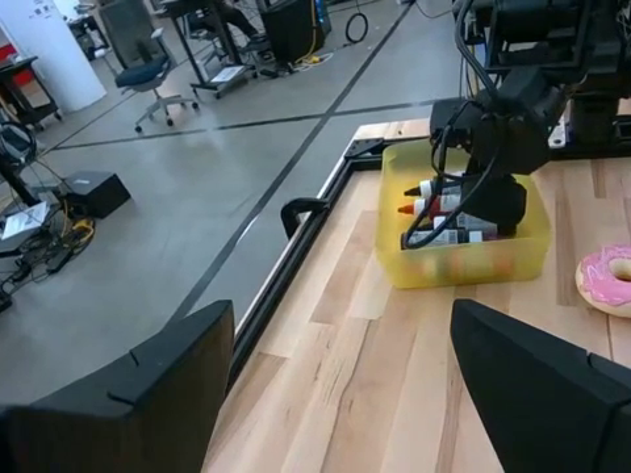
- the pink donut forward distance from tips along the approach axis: 28.1 cm
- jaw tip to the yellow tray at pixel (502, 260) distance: 40.4 cm
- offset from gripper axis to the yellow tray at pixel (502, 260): right by 20.2 cm, down by 12.2 cm
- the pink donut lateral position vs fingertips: right by 30.5 cm
